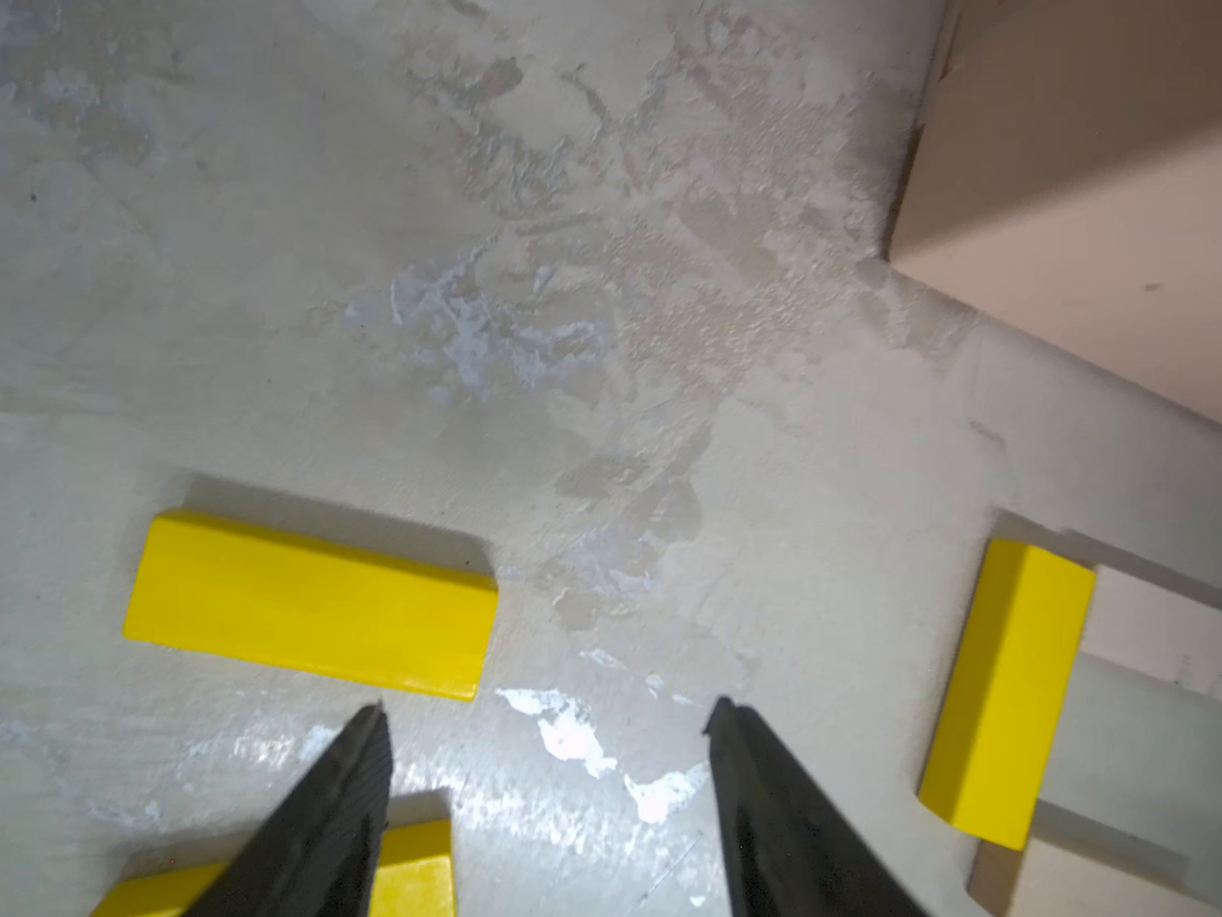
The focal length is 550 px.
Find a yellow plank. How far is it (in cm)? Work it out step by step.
Location: (240, 592)
Endpoints: (139, 570), (487, 640)
Apparent size = sqrt((487 - 139)**2 + (640 - 570)**2) = 355 px
Physical size ~ 8.9 cm
Distance = focal length * physical size / apparent size = 550 * 8.9 / 355 = 13.8 cm
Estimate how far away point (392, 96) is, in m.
0.168
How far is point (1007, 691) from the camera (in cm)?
18.0
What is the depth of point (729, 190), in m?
0.186
